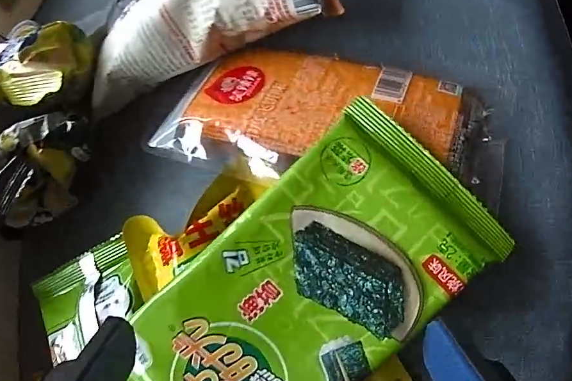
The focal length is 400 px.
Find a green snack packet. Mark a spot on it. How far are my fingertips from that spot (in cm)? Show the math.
Where the fingertips would meet: at (281, 314), depth ≈ 13.1 cm
Green snack packet: at (340, 263), depth ≈ 12.4 cm
Ahead = object depth - fingertip depth = 12.4 - 13.1 = -0.7 cm
Right of the fingertips ≈ 1.9 cm
Down from the fingertips ≈ -1.8 cm
Distance = √(ahead² + right² + down²) = √((-0.7)² + 1.9² + (-1.8)²) = 2.7 cm
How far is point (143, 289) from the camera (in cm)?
16.0
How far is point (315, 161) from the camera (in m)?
0.13
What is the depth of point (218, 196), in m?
0.17
